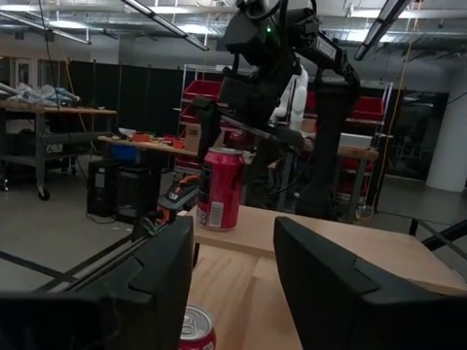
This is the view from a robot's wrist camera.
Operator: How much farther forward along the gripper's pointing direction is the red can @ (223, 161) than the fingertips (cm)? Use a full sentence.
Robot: The fingertips would draw even with the red can @ (223, 161) after a forward move of 35.7 cm.
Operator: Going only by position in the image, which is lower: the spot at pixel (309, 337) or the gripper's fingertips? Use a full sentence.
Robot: In the image, the spot at pixel (309, 337) appears lower than the gripper's fingertips.
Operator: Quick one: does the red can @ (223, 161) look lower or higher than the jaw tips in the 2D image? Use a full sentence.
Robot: The red can @ (223, 161) is higher in the 2D image.
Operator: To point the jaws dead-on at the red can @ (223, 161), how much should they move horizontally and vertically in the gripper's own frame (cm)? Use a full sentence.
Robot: It's 1.2 cm right and 8.4 cm down in the gripper's frame.
